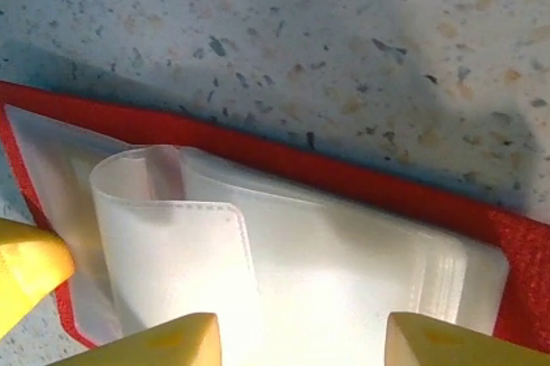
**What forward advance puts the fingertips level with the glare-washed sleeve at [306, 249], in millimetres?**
20 mm along the approach axis.

